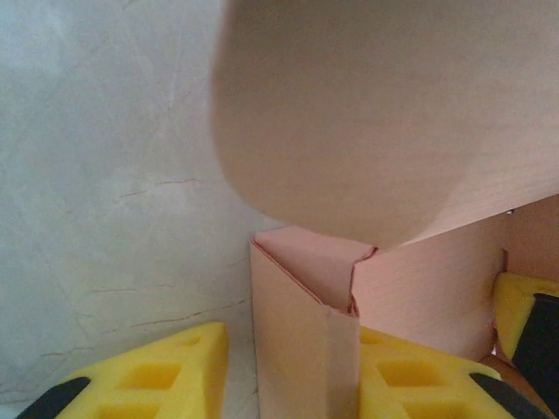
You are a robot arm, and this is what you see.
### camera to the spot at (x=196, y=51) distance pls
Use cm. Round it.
approximately 8 cm

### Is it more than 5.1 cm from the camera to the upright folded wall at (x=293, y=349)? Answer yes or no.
yes

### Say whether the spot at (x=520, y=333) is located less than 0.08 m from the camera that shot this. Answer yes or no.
no

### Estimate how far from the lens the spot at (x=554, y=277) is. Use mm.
approximately 157 mm

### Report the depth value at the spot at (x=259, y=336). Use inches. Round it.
approximately 4 in

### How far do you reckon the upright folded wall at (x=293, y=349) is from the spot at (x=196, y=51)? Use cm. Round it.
approximately 7 cm

